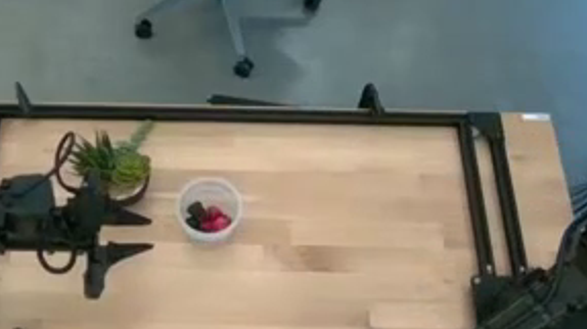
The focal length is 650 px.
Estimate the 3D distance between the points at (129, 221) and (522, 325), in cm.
53.2
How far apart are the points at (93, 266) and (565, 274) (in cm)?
56.0
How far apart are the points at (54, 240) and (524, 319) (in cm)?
58.0
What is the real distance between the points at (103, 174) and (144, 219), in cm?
8.7
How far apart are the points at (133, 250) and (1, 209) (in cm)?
19.5
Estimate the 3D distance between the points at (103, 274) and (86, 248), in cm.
5.6
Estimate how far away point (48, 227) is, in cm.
87.6
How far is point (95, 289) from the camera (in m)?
0.864
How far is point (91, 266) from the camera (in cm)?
87.4
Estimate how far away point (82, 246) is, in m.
0.899
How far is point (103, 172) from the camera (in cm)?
93.3
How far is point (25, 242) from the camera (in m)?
0.872
